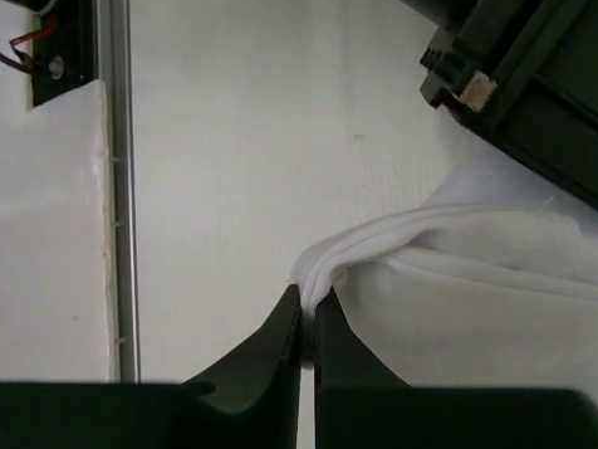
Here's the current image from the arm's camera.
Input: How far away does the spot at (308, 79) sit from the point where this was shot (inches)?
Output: 11.3 inches
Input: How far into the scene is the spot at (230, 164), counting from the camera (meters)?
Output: 0.324 meters
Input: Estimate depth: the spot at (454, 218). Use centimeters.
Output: 18.1 centimeters
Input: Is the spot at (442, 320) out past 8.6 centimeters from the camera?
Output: yep
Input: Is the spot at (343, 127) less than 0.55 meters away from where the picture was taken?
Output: yep
